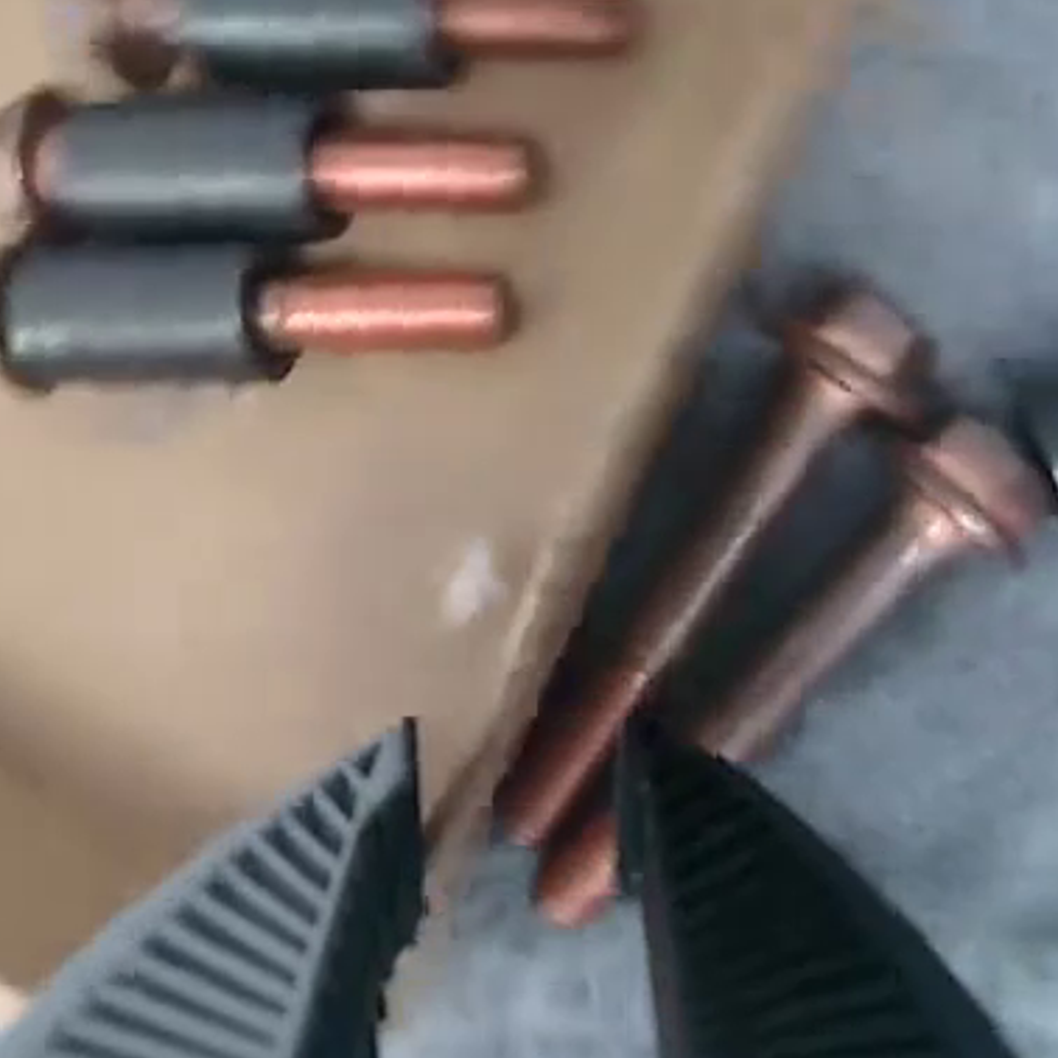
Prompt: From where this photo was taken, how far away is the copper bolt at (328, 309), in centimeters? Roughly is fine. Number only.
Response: 16

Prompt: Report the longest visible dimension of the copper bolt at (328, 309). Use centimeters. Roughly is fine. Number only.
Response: 3

